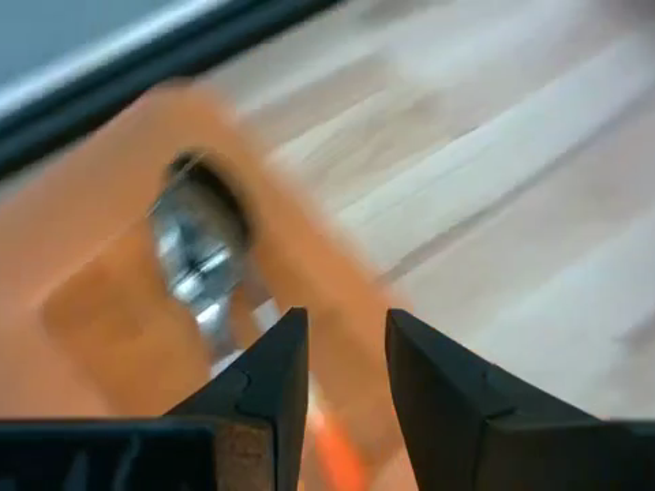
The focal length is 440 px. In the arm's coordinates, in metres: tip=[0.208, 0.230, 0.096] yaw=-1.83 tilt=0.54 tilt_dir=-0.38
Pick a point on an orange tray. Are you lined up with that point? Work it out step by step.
Orange tray: at (74, 300)
Where the gripper would land: (315, 329)
Offset right in the picture ≈ -0.113 m
Offset up in the picture ≈ 0.013 m
Picture right, in the arm's axes = (cos(yaw), sin(yaw)) = (cos(-1.83), sin(-1.83)) = (-0.256, -0.967)
Picture up, in the arm's axes = (-sin(yaw), cos(yaw)) = (0.967, -0.256)
Move = offset right × picture right + offset up × picture up = -0.113 × (-0.256, -0.967) + 0.013 × (0.967, -0.256) = (0.041, 0.106) m
New position = tip + move = (0.208, 0.230) + (0.041, 0.106) = (0.249, 0.336) m
Distance to move = √(0.041² + 0.106²) = 0.114 m
Lined up (within 0.02 m)? 0.114 ≥ 0.02, so no
